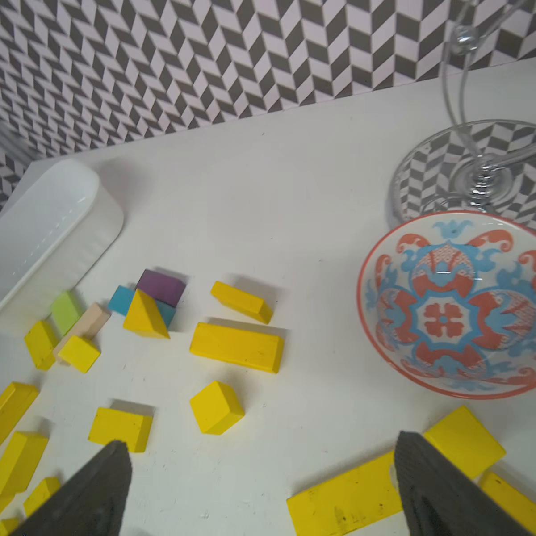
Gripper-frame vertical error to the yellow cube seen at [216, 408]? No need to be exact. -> For the arm to point straight at the yellow cube seen at [216, 408], its up/down shift in the gripper's own frame is 12 centimeters down.
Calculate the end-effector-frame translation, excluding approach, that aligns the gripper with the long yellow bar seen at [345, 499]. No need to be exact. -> Adjust 7 centimeters to the right and 13 centimeters down.
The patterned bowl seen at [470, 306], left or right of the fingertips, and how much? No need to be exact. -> Something like 17 centimeters to the right.
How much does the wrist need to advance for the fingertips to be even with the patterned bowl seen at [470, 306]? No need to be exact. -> The patterned bowl seen at [470, 306]: 13 centimeters.
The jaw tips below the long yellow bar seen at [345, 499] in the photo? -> No.
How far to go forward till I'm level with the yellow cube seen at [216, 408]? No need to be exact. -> That'd be 12 centimeters.
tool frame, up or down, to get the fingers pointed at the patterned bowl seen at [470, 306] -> In gripper coordinates, the vertical direction toward the patterned bowl seen at [470, 306] is down.
